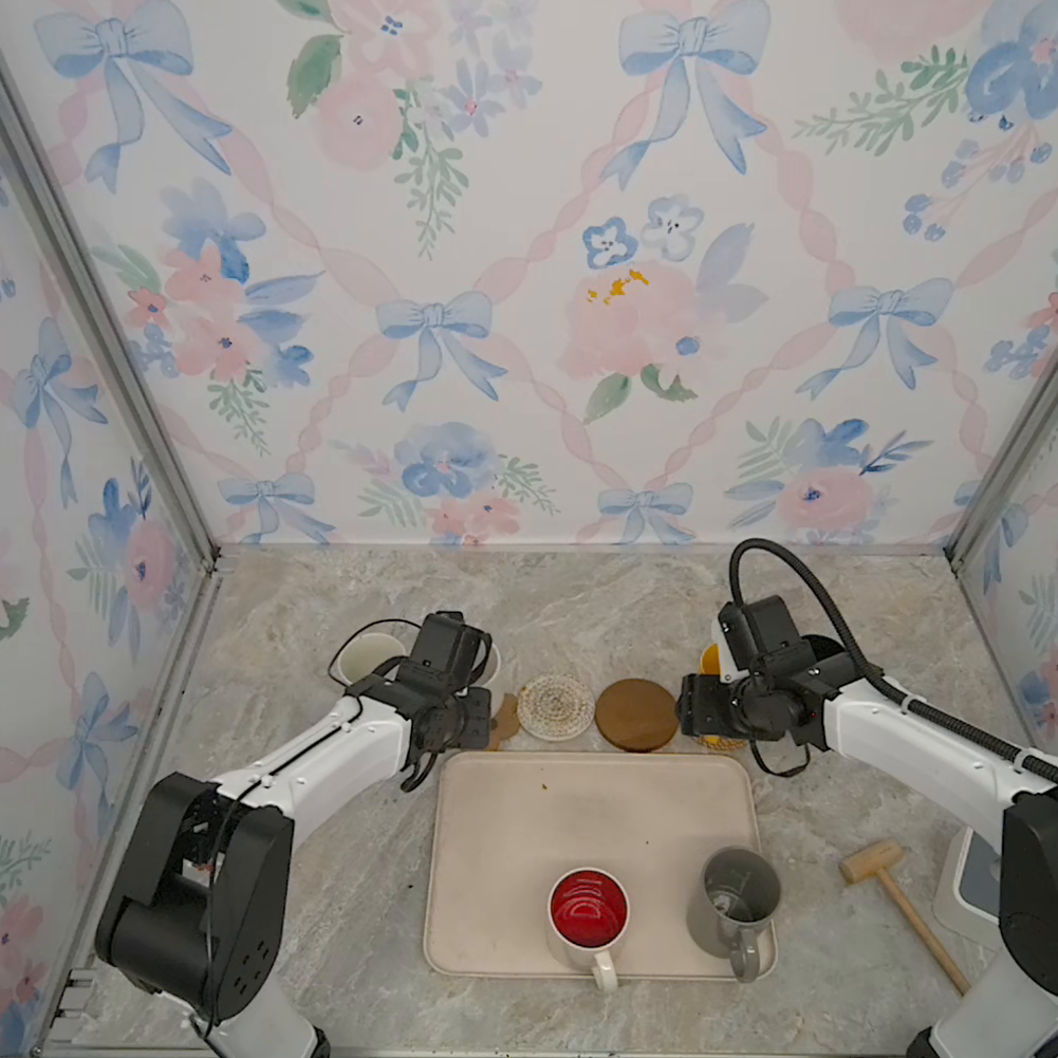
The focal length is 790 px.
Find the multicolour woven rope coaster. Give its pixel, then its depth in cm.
(553, 709), 103.7 cm
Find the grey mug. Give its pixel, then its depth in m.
(734, 892), 0.874 m
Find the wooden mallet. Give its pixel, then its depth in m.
(876, 858), 0.901 m
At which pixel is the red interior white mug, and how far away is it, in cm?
(589, 907), 86.3 cm
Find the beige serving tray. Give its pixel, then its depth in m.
(654, 820), 0.959 m
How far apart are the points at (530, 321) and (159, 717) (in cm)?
72.7
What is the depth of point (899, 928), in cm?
87.0
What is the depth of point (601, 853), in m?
0.93
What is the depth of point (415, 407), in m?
1.07
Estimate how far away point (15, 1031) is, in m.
0.83
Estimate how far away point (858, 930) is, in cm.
86.9
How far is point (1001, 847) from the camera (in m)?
0.49
